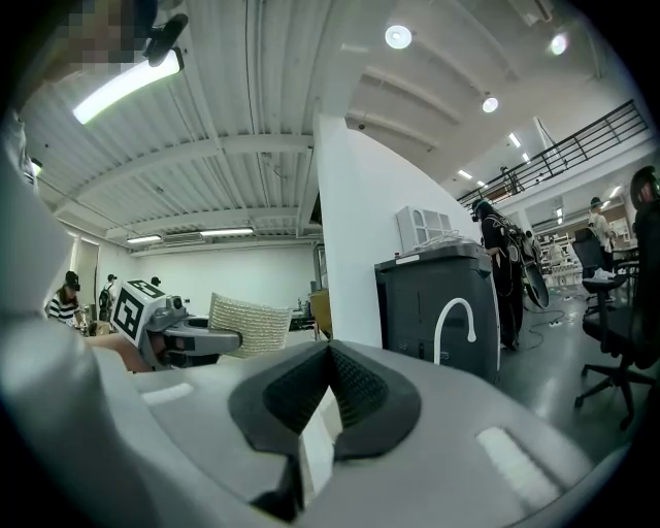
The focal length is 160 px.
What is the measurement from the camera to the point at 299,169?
1928 millimetres

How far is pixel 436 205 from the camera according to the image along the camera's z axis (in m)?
2.26

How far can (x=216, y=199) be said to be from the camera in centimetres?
222.9

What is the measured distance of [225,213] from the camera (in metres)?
2.64

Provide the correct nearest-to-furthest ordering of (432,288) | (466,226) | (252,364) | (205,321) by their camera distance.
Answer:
(252,364) < (205,321) < (432,288) < (466,226)

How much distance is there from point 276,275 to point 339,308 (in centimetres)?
343.3

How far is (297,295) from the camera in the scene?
12.985 feet

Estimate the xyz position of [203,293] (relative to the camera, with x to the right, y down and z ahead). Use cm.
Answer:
(-341.8, 76.8, 348.6)

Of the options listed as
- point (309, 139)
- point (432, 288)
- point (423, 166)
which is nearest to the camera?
point (432, 288)

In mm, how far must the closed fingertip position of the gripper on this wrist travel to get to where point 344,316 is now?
744

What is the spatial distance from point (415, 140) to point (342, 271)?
19.879 feet

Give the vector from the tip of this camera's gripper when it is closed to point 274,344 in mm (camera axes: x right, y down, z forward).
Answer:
(-78, 70, 109)

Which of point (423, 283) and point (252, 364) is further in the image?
point (423, 283)

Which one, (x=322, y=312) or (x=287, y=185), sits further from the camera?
(x=287, y=185)

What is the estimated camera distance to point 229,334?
0.577 ft

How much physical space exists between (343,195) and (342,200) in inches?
1.53

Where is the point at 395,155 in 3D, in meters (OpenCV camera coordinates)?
(1.155, -1.955, 2.318)

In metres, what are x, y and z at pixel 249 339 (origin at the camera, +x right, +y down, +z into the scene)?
(-0.117, 0.108, 0.197)

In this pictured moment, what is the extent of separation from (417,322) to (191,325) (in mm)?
815

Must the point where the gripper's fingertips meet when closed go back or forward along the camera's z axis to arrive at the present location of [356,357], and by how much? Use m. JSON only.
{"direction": "back", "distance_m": 0.028}

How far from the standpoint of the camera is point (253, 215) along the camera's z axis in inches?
109.01

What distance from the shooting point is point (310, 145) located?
1369 mm

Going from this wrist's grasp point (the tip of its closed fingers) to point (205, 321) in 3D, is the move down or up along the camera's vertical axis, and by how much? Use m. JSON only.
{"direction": "down", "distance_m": 0.040}

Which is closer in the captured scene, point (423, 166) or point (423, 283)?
point (423, 283)

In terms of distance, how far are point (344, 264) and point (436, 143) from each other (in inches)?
251.36

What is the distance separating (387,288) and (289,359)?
2.773 feet

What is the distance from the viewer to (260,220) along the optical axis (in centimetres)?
306.5
